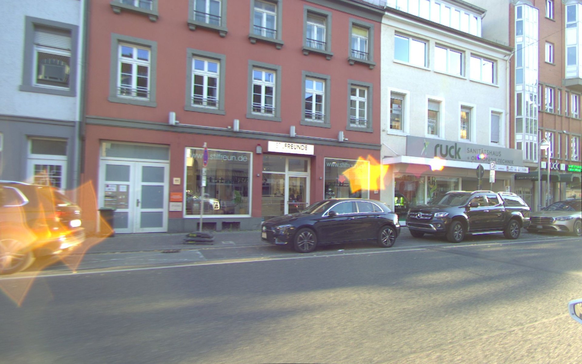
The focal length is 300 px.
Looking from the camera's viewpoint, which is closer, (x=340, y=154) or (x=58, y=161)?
(x=58, y=161)

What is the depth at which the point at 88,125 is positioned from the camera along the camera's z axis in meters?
9.68

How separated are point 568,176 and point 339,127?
15.6m

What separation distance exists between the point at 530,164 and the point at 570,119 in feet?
20.0

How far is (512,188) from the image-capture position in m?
18.3

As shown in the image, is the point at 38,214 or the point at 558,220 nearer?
the point at 38,214

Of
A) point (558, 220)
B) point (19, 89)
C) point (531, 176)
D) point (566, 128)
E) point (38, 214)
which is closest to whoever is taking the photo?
point (38, 214)

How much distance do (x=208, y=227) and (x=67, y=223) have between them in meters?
5.33

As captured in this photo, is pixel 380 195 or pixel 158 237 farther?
pixel 380 195

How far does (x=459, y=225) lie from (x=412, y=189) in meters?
5.03

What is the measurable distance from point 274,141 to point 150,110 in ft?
15.3

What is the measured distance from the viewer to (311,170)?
1303 cm

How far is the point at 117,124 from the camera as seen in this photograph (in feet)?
32.8

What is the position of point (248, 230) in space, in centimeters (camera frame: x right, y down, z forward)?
(-177, 175, 1170)

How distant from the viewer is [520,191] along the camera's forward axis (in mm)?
18638

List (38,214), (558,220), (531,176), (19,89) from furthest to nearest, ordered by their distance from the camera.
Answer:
(531,176)
(558,220)
(19,89)
(38,214)

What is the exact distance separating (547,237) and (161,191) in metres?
15.8

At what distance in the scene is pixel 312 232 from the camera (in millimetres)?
8176

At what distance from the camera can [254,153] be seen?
1180cm

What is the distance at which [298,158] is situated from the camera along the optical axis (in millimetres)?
13241

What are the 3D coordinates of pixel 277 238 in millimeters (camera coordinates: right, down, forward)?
(-413, 1344, 7673)

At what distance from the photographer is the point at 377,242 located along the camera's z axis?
8.94 m

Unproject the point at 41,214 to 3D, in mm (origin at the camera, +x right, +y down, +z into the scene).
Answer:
(-4772, 550, 5666)
